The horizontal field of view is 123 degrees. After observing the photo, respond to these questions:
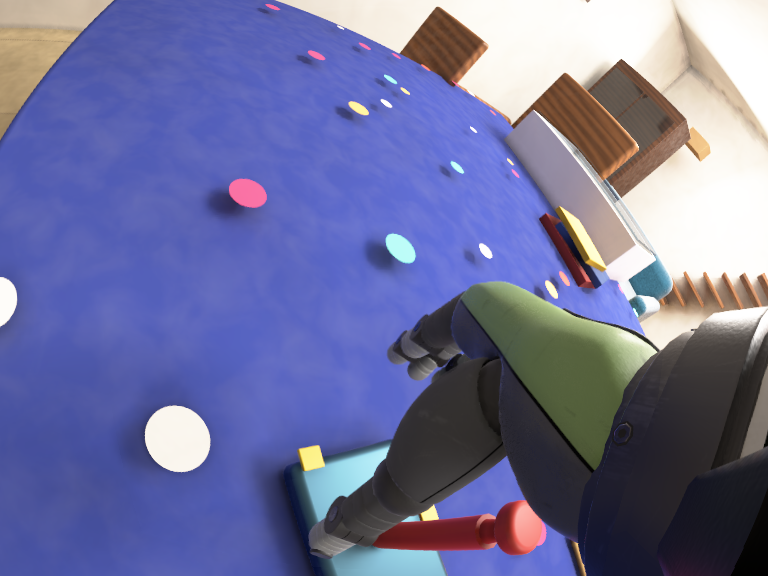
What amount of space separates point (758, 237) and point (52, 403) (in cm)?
501.0

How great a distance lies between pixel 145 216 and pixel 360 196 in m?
0.281

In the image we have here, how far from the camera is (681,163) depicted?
3.153 meters

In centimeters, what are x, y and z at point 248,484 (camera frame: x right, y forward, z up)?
(-9.5, 21.3, -13.8)

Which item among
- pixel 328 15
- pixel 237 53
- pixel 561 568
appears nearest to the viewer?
pixel 561 568

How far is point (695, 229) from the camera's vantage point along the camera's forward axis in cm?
307.5

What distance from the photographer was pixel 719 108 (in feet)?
8.578

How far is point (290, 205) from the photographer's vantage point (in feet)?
1.276

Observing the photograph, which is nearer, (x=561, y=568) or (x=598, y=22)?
(x=561, y=568)

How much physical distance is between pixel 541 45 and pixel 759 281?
135.16 inches

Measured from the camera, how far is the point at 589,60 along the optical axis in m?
2.675

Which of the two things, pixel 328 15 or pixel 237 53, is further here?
pixel 328 15

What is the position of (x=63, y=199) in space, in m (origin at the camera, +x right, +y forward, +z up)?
(-0.289, 0.225, 0.080)

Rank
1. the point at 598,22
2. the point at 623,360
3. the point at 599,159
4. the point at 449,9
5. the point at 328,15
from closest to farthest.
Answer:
the point at 623,360 < the point at 599,159 < the point at 328,15 < the point at 449,9 < the point at 598,22

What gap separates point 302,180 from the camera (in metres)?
0.425

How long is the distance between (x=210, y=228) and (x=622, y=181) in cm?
352.0

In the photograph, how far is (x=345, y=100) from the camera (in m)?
0.632

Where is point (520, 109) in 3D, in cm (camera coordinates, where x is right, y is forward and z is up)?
(138.1, 314.1, 180.5)

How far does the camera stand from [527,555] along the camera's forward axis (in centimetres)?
29.9

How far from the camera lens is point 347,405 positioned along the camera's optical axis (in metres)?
0.296

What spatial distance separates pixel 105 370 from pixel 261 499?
143 millimetres

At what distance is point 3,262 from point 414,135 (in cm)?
72.8
